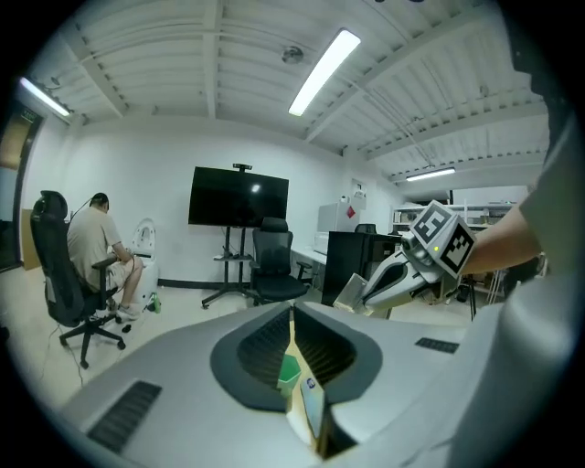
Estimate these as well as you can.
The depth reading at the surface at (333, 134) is 3.65 m.
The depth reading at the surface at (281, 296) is 1.62 m.
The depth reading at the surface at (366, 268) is 1.04 m.
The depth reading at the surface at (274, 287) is 1.80 m.
